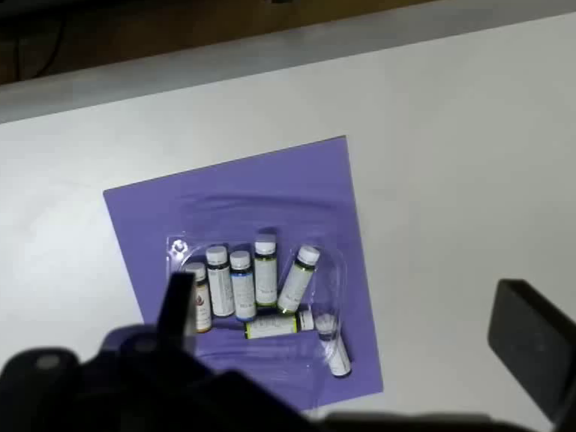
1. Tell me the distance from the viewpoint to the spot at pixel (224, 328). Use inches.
Roughly 24.7 in.
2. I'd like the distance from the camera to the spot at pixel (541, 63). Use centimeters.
I'd estimate 58.9 cm.
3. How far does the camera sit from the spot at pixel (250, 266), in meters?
Close to 0.595 m.
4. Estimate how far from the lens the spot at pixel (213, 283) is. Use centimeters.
58.9 cm.
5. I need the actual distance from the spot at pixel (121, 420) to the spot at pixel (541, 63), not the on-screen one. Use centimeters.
Approximately 59.3 cm.
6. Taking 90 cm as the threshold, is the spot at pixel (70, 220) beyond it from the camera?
Nope
